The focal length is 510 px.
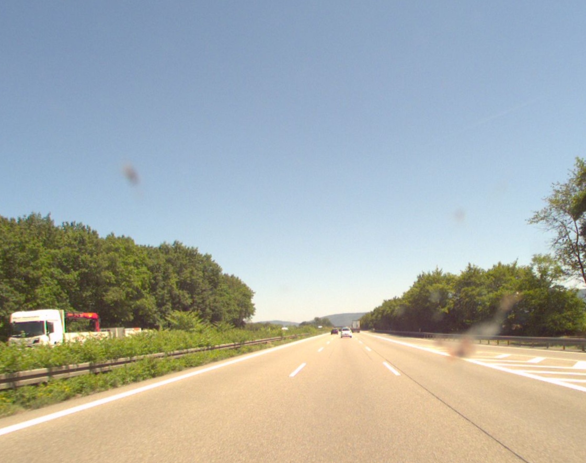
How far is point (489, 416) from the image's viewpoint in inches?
307

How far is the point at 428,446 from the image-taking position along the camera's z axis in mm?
5936

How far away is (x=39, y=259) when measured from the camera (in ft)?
204

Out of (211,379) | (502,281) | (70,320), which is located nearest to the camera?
(211,379)

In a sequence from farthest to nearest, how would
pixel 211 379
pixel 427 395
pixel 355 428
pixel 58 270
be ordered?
1. pixel 58 270
2. pixel 211 379
3. pixel 427 395
4. pixel 355 428

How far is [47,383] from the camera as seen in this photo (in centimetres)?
1189

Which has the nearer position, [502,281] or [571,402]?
[571,402]

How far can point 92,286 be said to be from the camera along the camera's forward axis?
8112 cm

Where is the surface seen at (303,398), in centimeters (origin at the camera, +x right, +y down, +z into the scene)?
(25, 357, 1052)

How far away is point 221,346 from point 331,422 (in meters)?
21.2

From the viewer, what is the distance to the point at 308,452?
19.4ft

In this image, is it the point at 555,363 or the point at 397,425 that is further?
the point at 555,363

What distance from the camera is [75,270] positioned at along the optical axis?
7242 centimetres

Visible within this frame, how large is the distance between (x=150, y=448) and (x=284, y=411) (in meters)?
3.24

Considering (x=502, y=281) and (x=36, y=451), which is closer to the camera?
(x=36, y=451)

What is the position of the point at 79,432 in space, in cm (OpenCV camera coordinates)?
(-321, 302, 758)

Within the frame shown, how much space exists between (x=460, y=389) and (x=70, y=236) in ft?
241

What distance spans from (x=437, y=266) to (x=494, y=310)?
1761cm

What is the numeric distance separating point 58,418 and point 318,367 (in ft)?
38.2

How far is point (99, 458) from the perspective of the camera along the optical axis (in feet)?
19.3

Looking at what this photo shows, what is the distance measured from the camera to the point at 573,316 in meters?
51.9

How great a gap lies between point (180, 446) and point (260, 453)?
3.96ft

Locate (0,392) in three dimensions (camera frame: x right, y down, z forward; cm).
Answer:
(-570, 317, 1010)
